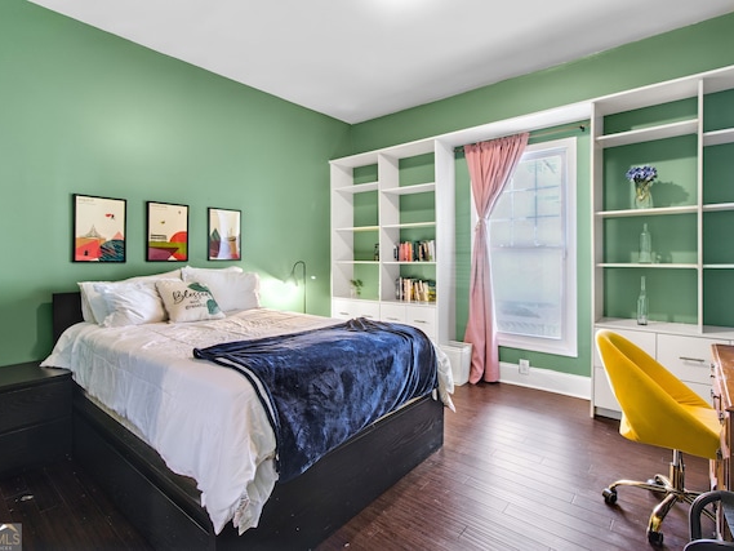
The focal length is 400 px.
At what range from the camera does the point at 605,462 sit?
8.14 ft

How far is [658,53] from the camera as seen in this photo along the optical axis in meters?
3.22

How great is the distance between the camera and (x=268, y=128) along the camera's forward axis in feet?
13.9

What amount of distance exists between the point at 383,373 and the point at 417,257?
96.5 inches

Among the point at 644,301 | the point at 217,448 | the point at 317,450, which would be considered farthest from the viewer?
the point at 644,301

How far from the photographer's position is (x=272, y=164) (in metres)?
4.27

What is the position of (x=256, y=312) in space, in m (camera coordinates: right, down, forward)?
(-0.93, 0.31, 3.31)

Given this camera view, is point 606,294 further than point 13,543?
Yes

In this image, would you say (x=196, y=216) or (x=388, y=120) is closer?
(x=196, y=216)

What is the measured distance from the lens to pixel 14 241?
2.58 meters

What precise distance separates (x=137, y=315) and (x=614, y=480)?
3.08 metres

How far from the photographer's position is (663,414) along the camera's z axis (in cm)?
181

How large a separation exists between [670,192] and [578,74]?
1.28 m

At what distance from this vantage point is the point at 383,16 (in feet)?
9.45

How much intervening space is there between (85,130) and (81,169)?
0.95 ft

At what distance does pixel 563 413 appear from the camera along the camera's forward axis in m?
3.26

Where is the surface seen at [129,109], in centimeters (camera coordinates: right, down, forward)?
(-190, -133, 312)

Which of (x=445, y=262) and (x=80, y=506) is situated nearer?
(x=80, y=506)

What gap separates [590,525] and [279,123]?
4.23 meters

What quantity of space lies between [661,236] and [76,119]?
453cm

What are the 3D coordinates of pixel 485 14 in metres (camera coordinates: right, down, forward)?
(0.84, -1.86, 2.89)

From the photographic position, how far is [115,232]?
304cm

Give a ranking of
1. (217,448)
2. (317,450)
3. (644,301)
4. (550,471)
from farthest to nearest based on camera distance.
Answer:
(644,301) → (550,471) → (317,450) → (217,448)
